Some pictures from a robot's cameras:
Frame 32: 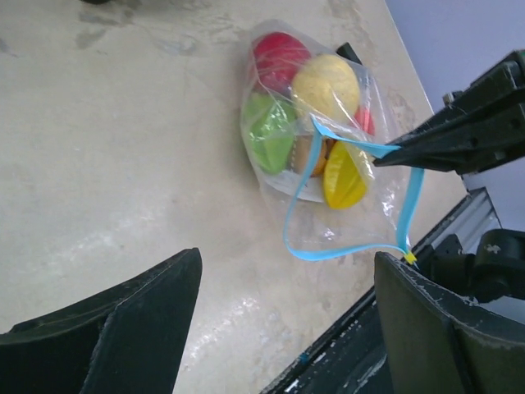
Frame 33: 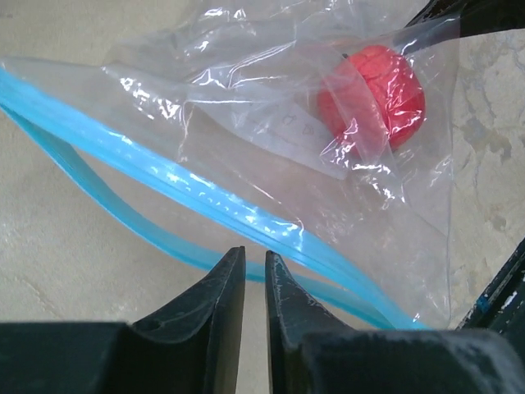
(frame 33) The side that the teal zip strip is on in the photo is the left.
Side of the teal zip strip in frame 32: right.
